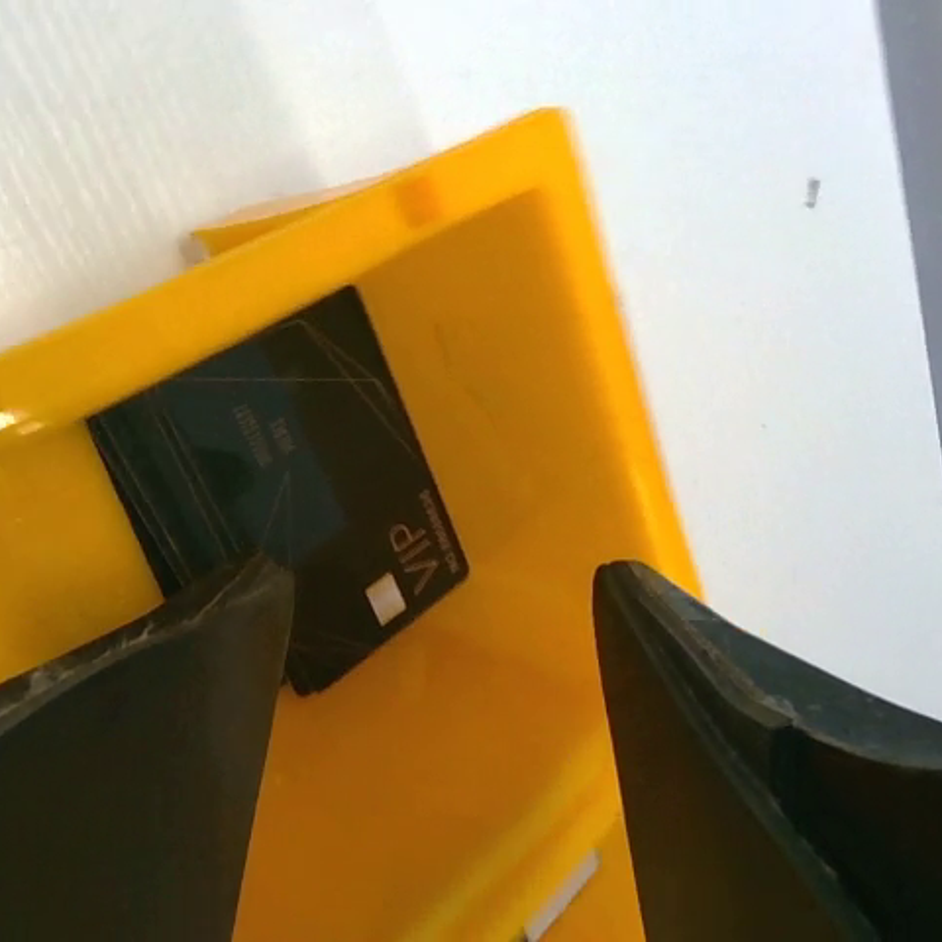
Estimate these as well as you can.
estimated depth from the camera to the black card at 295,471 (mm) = 192
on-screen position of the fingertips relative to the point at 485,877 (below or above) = above
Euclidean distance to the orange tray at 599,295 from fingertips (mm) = 55
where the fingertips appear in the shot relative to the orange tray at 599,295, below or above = below
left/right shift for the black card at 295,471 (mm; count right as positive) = -34
